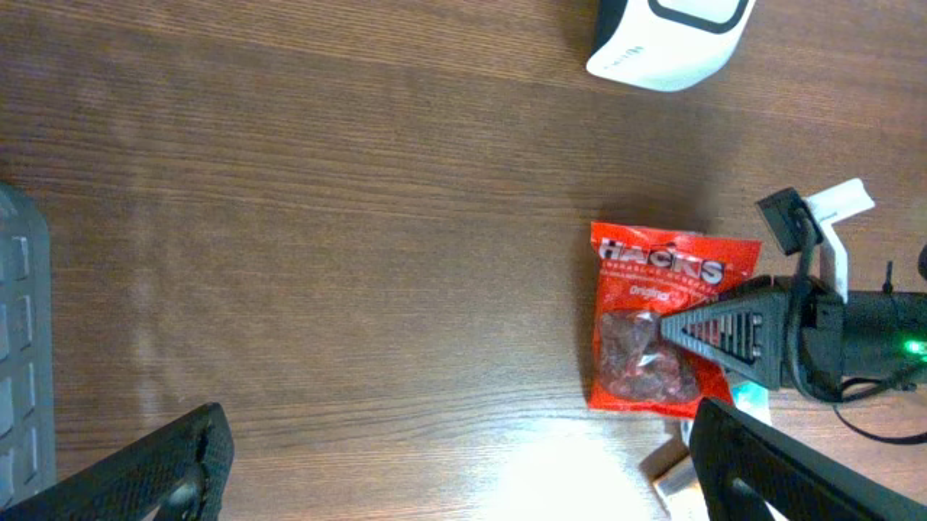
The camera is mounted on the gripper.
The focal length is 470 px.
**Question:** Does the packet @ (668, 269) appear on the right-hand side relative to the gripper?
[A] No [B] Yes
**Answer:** B

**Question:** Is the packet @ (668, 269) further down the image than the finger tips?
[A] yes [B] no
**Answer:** B

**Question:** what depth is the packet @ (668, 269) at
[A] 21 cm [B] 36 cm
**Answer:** B

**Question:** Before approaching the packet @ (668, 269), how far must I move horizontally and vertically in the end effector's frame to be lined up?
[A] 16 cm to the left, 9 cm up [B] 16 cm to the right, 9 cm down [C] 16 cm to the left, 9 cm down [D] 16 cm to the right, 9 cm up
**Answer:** B

